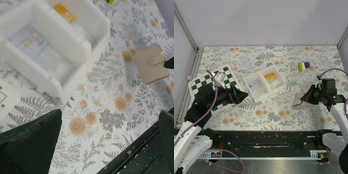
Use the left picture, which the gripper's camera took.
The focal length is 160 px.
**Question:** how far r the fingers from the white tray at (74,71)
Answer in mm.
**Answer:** I estimate 247 millimeters.

